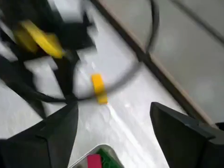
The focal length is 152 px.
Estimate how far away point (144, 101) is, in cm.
38.2
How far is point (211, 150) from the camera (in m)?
0.054
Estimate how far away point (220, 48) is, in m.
1.293
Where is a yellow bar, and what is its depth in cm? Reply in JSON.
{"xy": [98, 87], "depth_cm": 38.1}
